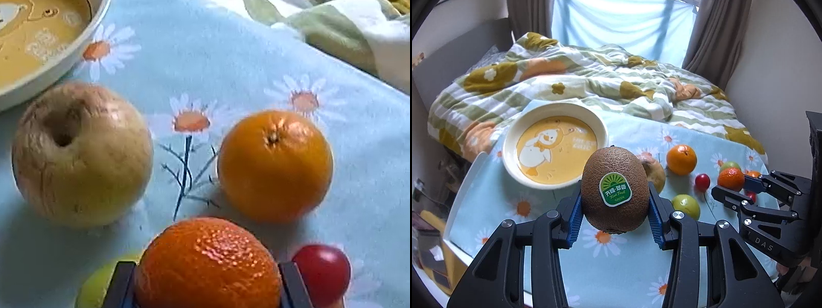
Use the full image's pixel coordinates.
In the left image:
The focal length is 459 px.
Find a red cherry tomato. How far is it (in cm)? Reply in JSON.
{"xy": [321, 272], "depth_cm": 19.9}
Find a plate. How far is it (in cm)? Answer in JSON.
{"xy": [98, 4], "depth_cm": 31.4}
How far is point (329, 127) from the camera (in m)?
0.277
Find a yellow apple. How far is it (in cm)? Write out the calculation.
Location: (82, 154)
Opposite edges: (45, 216), (119, 95)
Span in the image = sqrt((119 - 45)^2 + (216 - 95)^2) = 142 px
Physical span ≈ 6.6 cm
Distance = focal length * physical span / span in the image = 459 * 6.6 / 142 = 21.3 cm
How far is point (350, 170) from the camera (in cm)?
25.8
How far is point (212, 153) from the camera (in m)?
0.266
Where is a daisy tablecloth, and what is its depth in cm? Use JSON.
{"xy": [351, 130], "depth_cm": 27.5}
